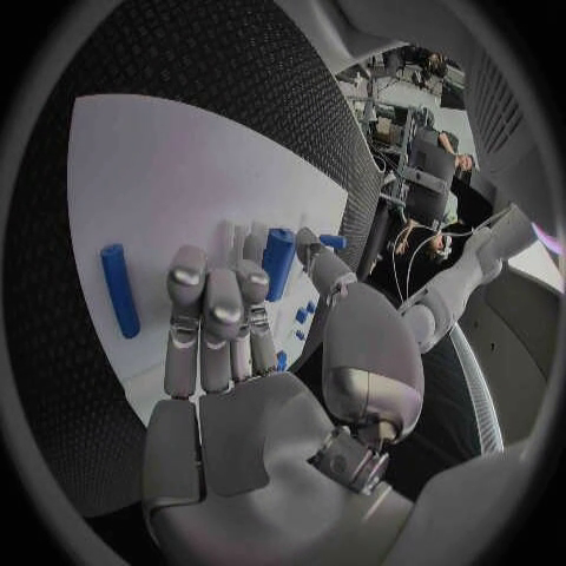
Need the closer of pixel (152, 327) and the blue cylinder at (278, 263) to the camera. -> Pretty sure it's pixel (152, 327).
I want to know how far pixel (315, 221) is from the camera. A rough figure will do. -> About 23 cm.
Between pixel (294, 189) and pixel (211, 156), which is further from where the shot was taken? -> Pixel (294, 189) sits farther back.
